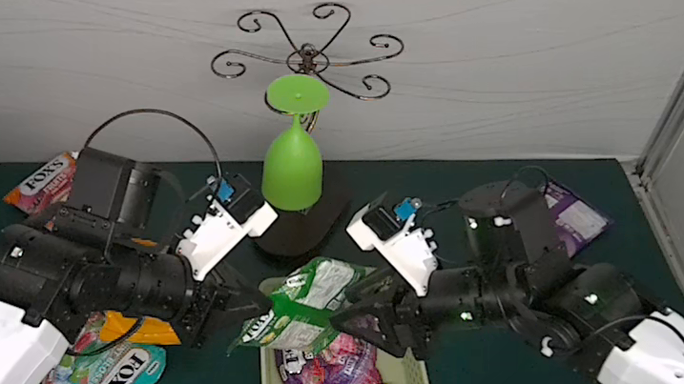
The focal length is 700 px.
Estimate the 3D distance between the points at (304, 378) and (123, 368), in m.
0.251
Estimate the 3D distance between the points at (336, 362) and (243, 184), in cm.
43.1
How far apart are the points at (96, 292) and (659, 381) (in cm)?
40.2
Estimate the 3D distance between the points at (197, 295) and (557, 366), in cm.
29.7
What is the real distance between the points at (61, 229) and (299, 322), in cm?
28.2
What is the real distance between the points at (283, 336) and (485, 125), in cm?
67.2
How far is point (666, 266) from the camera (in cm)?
112.0
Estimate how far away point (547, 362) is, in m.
0.545
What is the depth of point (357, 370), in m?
0.947
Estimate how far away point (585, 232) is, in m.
1.139
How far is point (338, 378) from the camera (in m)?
0.946
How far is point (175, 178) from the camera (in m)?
0.584
